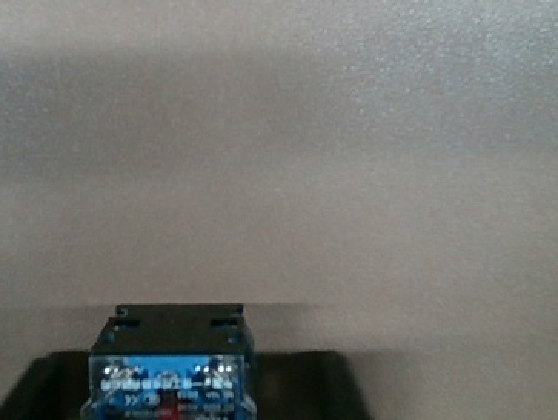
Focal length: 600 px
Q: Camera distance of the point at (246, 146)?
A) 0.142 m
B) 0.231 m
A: A)
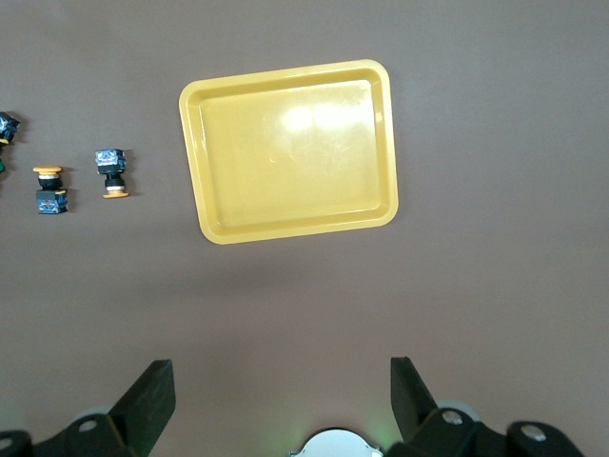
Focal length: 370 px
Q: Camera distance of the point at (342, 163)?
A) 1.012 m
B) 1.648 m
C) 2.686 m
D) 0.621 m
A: D)
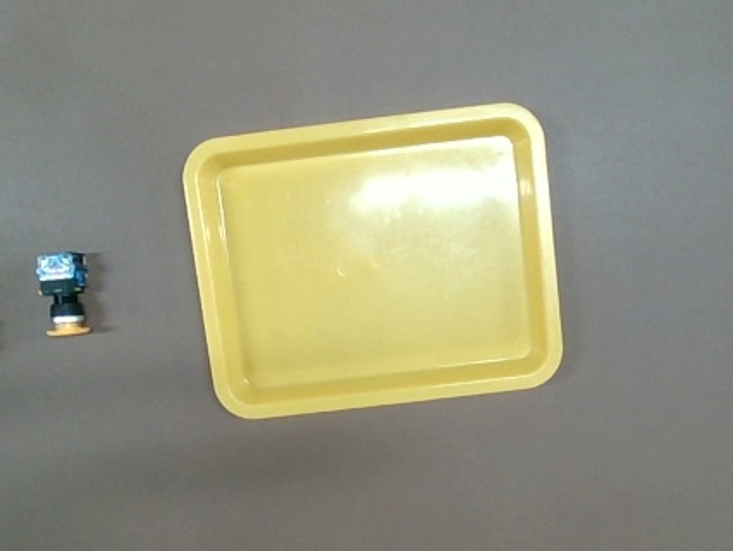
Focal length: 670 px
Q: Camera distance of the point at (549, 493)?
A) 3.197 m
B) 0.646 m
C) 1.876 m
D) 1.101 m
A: B)
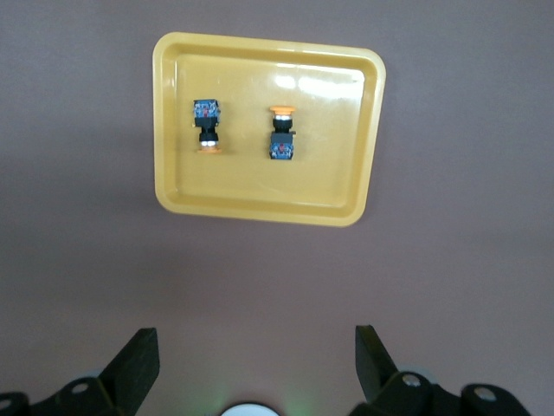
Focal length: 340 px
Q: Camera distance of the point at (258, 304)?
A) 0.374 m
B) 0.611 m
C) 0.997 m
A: B)
